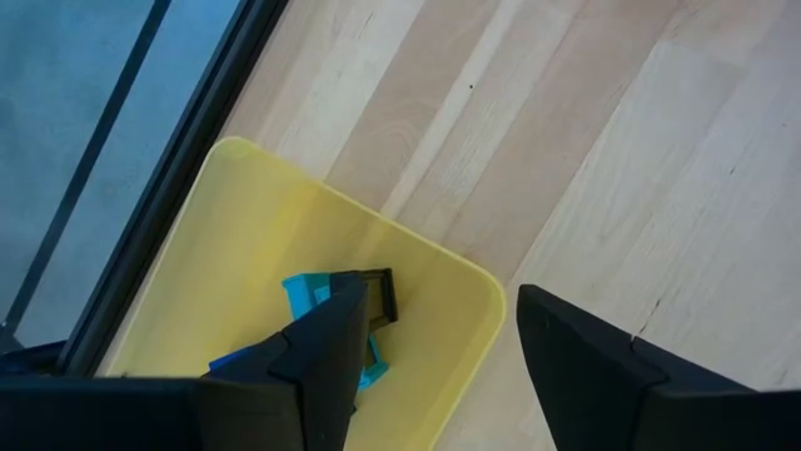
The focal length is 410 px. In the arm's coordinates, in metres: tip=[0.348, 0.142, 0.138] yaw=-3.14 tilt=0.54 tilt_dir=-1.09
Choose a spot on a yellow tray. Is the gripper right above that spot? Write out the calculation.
Yellow tray: at (268, 226)
Spot straight below the gripper: (484, 288)
Error right in the image ≈ -0.153 m
Error up in the image ≈ 0.044 m
Image right, in the arm's axes = (cos(yaw), sin(yaw)) = (cos(-3.14), sin(-3.14)) = (-1.000, -0.002)
Image up, in the arm's axes = (-sin(yaw), cos(yaw)) = (0.002, -1.000)
Move = error right × image right + error up × image up = -0.153 × (-1.000, -0.002) + 0.044 × (0.002, -1.000) = (0.153, -0.044) m
Target = tip + move = (0.348, 0.142) + (0.153, -0.044) = (0.501, 0.098) m
Distance to move = √(0.153² + (-0.044)²) = 0.159 m
Lined up (within 0.02 m)? 0.159 ≥ 0.02, so no
